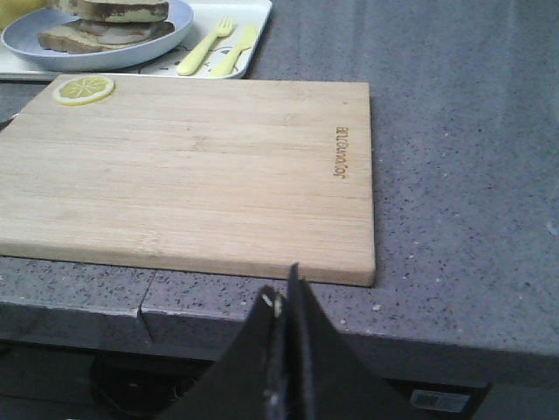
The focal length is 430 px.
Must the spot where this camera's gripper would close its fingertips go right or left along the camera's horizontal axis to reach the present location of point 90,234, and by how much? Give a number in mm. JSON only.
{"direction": "left", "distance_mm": 127}

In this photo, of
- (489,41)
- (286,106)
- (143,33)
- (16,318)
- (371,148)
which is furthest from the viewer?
(489,41)

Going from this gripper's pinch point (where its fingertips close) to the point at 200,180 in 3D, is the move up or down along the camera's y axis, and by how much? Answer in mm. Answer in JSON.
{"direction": "up", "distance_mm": 46}

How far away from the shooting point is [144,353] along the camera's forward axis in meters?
0.30

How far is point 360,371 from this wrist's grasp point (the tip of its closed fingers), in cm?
4.5

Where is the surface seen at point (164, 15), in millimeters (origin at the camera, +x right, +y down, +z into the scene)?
(-130, -214, 504)

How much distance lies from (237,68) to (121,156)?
0.19 m

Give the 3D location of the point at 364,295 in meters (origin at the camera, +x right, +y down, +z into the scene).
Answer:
(0.054, 0.058, 0.263)

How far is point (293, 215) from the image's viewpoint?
294 millimetres

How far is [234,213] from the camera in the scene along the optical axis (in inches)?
11.70

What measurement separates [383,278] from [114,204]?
192 mm

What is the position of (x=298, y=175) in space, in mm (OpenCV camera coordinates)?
(16, -19, 326)

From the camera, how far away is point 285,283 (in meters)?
0.27

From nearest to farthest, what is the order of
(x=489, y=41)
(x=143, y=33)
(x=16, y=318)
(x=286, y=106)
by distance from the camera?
1. (x=16, y=318)
2. (x=286, y=106)
3. (x=143, y=33)
4. (x=489, y=41)

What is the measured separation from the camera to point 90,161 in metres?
0.35

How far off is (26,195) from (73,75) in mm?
194

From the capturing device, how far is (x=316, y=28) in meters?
0.59

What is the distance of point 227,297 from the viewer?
266mm

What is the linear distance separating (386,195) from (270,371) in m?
0.27

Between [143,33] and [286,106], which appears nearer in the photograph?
[286,106]

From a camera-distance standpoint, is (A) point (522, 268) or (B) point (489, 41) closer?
(A) point (522, 268)

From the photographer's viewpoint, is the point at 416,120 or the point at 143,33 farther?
the point at 143,33

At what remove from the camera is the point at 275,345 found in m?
0.09

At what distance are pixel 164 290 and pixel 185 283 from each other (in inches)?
0.52

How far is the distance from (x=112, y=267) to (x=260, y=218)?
10.3cm

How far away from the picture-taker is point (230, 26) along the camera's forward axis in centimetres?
58.4

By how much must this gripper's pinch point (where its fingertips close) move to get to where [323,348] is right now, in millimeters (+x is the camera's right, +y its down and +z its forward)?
(6, -4, -36)
